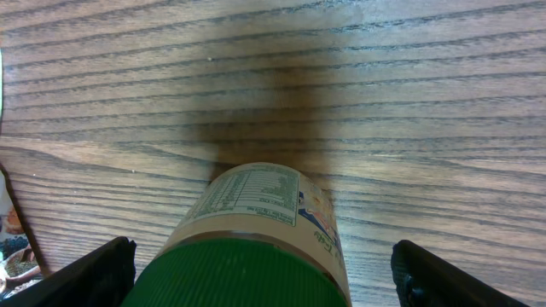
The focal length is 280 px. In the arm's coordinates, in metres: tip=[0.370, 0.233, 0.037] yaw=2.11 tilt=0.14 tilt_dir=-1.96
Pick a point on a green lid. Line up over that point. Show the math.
Green lid: at (218, 272)
Where the gripper would land: (278, 196)
Error right in the image ≈ -0.009 m
Error up in the image ≈ 0.017 m, ignoring height (the point only appears below the landing spot because of the viewpoint)
Image right, in the arm's axes = (cos(yaw), sin(yaw)) = (cos(2.11), sin(2.11)) = (-0.513, 0.858)
Image up, in the arm's axes = (-sin(yaw), cos(yaw)) = (-0.858, -0.513)
Move = error right · image right + error up · image up = -0.009 · (-0.513, 0.858) + 0.017 · (-0.858, -0.513) = (-0.010, -0.016) m
Goal = tip + move = (0.370, 0.233) + (-0.010, -0.016) = (0.360, 0.217) m
Length of the move = √((-0.010)² + (-0.016)²) = 0.019 m
Already lined up (within 0.02 m)? 0.019 < 0.02, so yes
